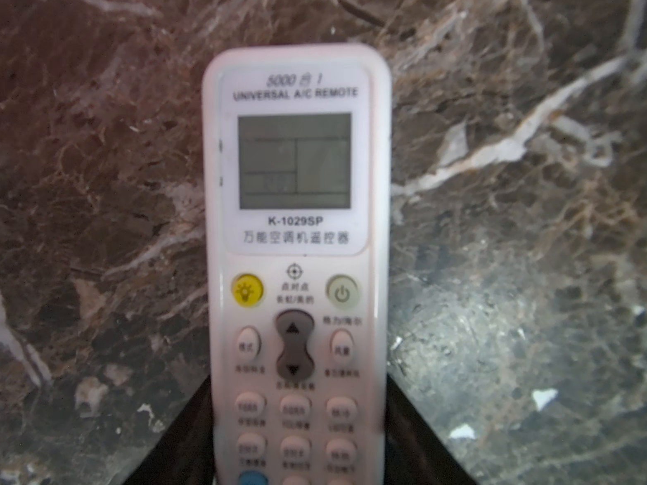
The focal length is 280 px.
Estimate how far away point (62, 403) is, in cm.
10.9
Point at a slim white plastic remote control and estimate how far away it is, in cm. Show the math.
Location: (294, 104)
Opposite edges: (207, 264), (387, 264)
Apparent size = 387 - 207 = 180 px
True size ≈ 4.8 cm
Distance = focal length * true size / apparent size = 280 * 4.8 / 180 = 7.5 cm
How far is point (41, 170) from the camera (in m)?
0.10
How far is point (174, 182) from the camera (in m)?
0.10
